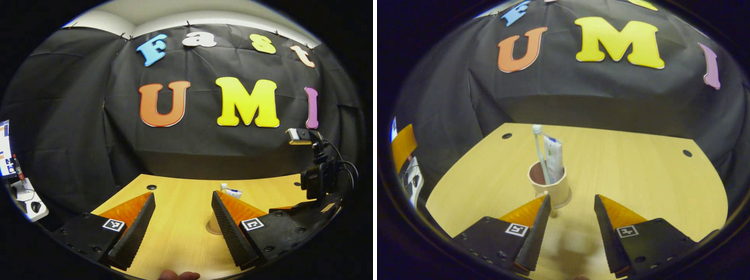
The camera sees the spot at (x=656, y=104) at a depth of 423mm.
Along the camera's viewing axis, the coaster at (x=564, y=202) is 253mm out.
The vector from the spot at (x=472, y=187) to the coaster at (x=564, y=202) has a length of 312mm.
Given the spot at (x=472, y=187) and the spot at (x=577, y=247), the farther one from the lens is the spot at (x=472, y=187).
